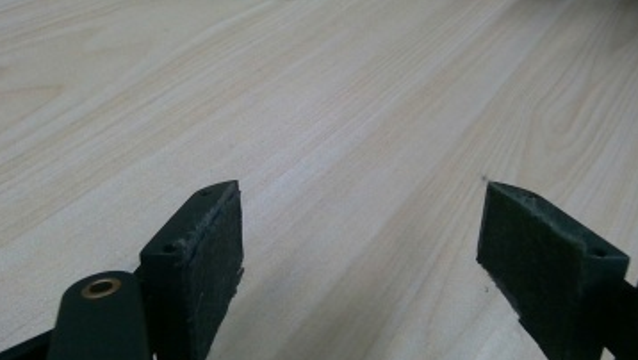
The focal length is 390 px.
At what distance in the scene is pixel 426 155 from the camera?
0.165 metres

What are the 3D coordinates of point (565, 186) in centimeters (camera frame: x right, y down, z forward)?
(11.0, 0.3, 16.9)

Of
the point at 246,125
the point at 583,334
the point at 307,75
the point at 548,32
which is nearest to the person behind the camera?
the point at 583,334

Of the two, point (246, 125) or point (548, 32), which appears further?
point (548, 32)

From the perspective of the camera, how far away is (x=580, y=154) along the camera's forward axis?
181 mm

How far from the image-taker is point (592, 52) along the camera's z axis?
9.06 inches

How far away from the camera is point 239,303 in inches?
4.76

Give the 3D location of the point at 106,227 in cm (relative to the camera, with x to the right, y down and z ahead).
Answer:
(-6.9, 1.5, 12.7)

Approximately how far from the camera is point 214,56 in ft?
0.582

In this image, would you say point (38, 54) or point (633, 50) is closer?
point (38, 54)

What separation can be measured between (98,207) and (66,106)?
0.048 meters

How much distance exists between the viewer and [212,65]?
174 millimetres

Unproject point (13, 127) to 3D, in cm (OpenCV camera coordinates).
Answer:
(-11.0, -1.9, 14.2)

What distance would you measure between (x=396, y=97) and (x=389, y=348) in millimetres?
112

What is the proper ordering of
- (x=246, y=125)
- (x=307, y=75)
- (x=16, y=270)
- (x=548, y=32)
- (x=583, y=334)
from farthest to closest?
1. (x=548, y=32)
2. (x=307, y=75)
3. (x=246, y=125)
4. (x=16, y=270)
5. (x=583, y=334)

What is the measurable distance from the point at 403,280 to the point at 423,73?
11.0 cm

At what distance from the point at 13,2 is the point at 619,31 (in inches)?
13.47

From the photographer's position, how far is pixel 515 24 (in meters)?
0.233

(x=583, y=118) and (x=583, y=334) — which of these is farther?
(x=583, y=118)

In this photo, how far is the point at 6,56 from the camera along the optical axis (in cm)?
15.8

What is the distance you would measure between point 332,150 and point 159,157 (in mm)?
66

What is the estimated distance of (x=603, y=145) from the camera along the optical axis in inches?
7.36

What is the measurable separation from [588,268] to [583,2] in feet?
0.902
